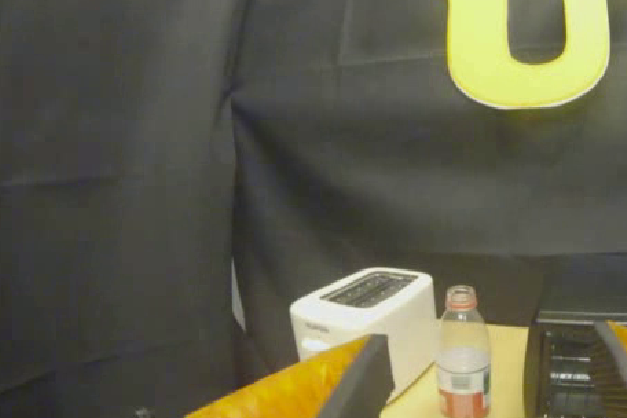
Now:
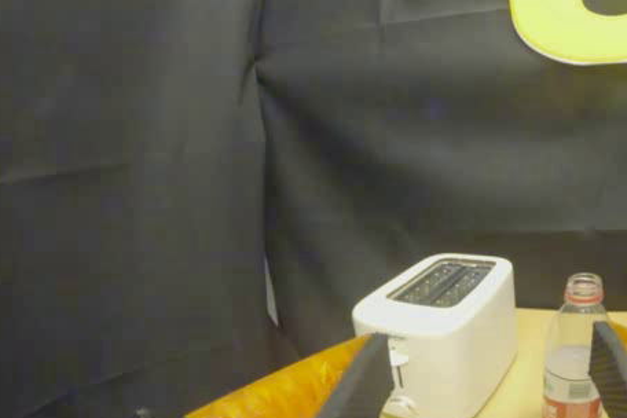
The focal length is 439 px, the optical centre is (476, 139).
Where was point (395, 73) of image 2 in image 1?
[347, 109]
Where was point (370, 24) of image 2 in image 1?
[329, 64]
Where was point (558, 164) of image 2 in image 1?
[484, 194]
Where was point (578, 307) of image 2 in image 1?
[457, 313]
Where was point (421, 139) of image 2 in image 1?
[367, 168]
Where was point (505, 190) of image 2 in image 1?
[437, 215]
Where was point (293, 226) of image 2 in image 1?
[258, 239]
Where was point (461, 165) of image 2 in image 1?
[400, 192]
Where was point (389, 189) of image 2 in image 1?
[340, 210]
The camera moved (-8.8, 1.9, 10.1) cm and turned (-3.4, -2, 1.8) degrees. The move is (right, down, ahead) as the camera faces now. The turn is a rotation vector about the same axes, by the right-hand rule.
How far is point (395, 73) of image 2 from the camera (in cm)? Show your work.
Same point in image 1: (347, 109)
Lens distortion: too large to triangulate
Depth ≈ 74.5 cm
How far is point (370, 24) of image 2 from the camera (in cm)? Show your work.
Same point in image 1: (329, 64)
Lens distortion: too large to triangulate
Depth ≈ 76.1 cm
